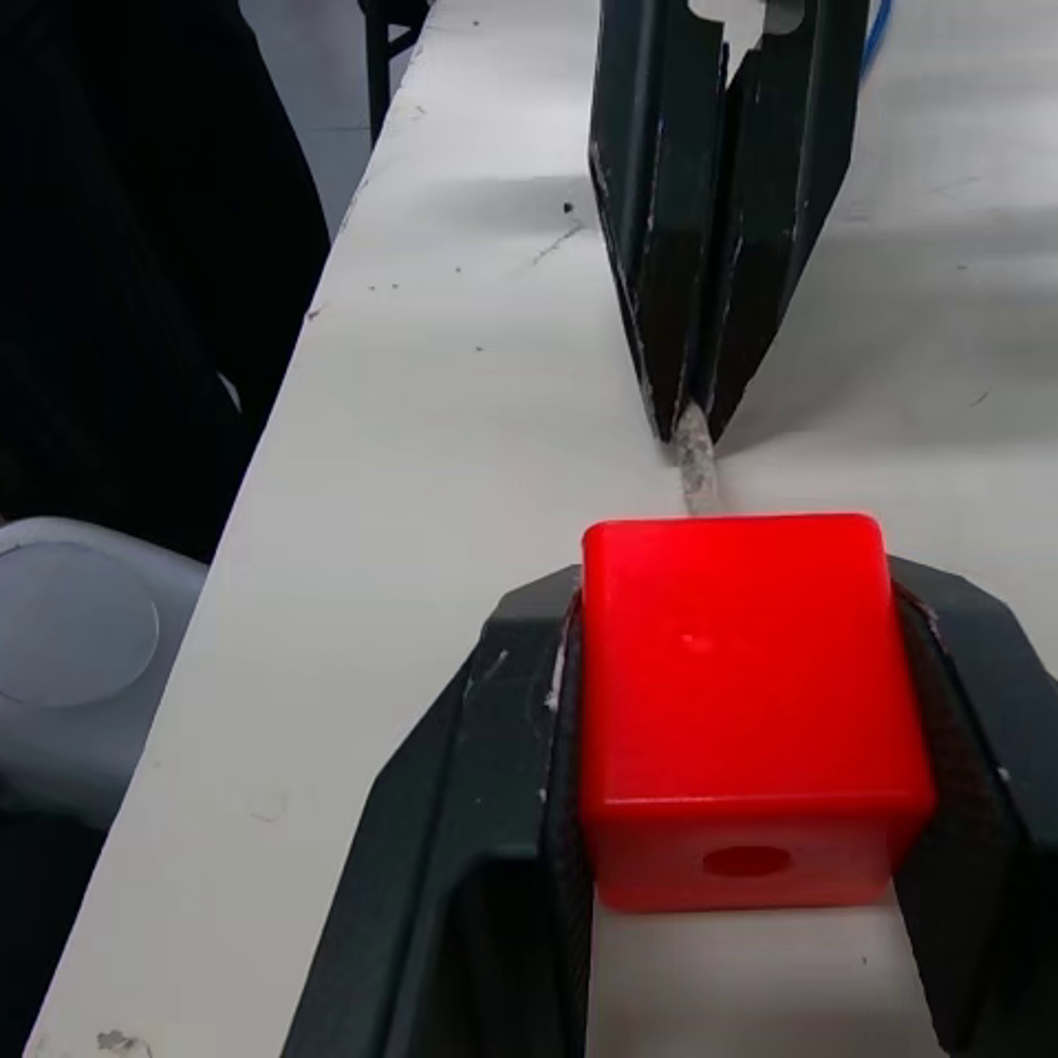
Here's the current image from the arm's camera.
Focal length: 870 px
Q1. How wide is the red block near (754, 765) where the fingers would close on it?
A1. roughly 1.1in

